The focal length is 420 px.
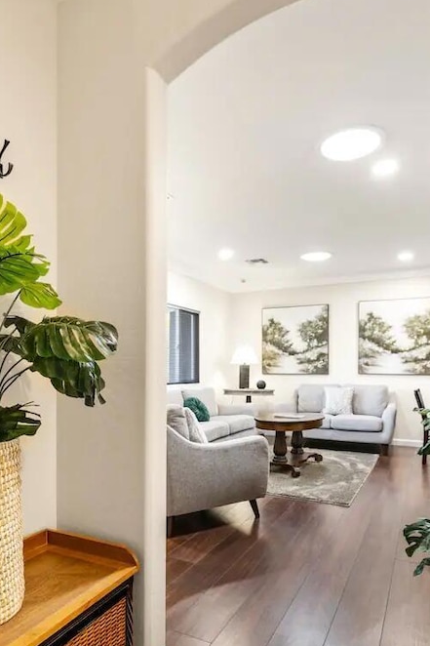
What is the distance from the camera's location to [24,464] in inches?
58.9

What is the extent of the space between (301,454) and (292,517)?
190cm

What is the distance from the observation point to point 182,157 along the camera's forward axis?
3.18 m

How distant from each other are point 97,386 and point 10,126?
1.09 metres

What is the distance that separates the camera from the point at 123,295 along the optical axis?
5.09ft

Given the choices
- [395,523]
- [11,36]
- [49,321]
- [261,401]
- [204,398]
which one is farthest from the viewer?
[261,401]

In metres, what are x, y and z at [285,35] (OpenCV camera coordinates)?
(0.32, -1.29, 2.06)

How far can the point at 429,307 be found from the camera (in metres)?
6.30

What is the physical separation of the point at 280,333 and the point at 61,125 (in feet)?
19.3

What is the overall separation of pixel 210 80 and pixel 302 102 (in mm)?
561

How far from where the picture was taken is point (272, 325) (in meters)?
7.39

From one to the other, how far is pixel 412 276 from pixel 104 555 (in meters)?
6.29

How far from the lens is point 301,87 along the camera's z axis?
2.42m

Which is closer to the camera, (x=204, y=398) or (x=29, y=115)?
(x=29, y=115)

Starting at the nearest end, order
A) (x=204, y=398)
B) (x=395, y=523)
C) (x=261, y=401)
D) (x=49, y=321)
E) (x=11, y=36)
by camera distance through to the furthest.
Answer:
(x=49, y=321) < (x=11, y=36) < (x=395, y=523) < (x=204, y=398) < (x=261, y=401)

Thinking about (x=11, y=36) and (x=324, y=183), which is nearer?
(x=11, y=36)

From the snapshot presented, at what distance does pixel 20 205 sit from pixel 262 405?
603 centimetres

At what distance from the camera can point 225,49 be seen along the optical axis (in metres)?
2.14

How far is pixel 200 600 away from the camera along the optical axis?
6.55ft

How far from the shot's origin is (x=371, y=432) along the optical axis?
5.74 meters

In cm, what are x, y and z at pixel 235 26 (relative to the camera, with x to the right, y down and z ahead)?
(7, -101, 158)

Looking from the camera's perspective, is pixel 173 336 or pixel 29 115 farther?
pixel 173 336

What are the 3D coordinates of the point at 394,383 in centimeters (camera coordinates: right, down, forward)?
(278, 97, 642)
